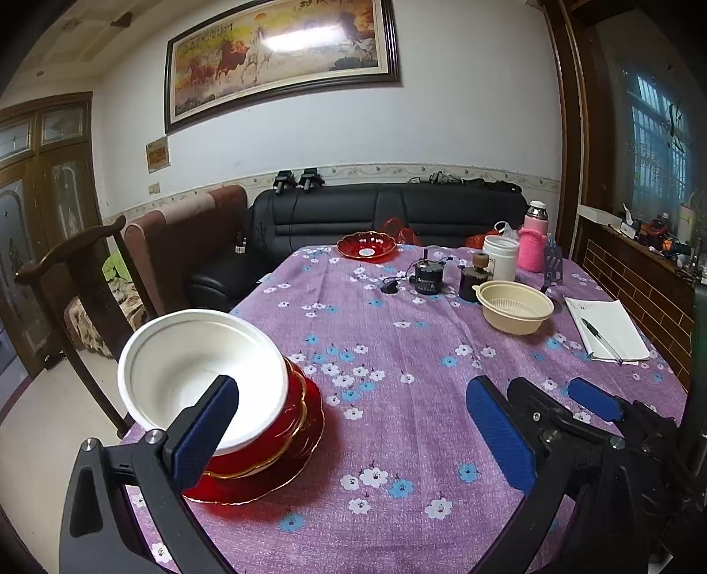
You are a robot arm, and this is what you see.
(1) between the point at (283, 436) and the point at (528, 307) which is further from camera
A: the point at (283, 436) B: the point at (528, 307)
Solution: B
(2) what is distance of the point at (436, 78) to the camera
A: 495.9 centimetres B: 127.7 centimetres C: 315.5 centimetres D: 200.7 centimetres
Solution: B
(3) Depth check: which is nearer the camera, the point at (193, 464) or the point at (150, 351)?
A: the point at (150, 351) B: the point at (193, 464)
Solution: B
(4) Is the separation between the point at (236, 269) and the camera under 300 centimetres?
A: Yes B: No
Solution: A
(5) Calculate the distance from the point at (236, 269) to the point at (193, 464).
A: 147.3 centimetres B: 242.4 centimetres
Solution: A
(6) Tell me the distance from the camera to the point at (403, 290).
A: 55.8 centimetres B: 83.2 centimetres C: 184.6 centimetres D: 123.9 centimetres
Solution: A
